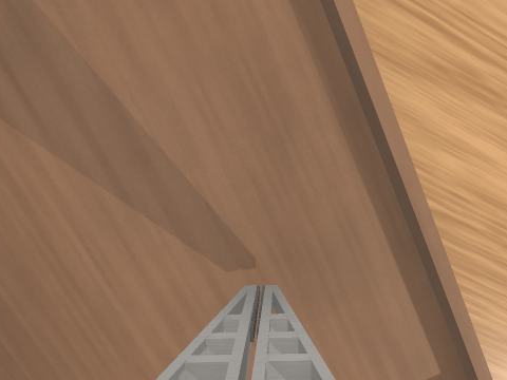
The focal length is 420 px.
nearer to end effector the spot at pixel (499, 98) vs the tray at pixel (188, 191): the tray
